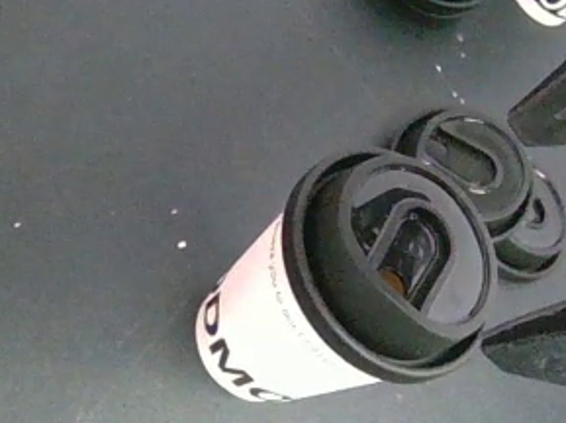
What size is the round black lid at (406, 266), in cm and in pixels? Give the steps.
True size ≈ 7.2 cm
Endpoints: (347, 169), (456, 348)
Apparent size = √((456 − 347)² + (348 − 169)²) = 210 px
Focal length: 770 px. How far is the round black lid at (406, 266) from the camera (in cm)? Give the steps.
Depth = focal length × true size ÷ apparent size = 770 × 7.2 ÷ 210 = 26.4 cm
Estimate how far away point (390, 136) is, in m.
0.47
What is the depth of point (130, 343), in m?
0.35
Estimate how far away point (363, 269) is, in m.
0.25
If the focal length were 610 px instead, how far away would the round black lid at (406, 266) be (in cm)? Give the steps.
Depth = focal length × true size ÷ apparent size = 610 × 7.2 ÷ 210 = 20.9 cm
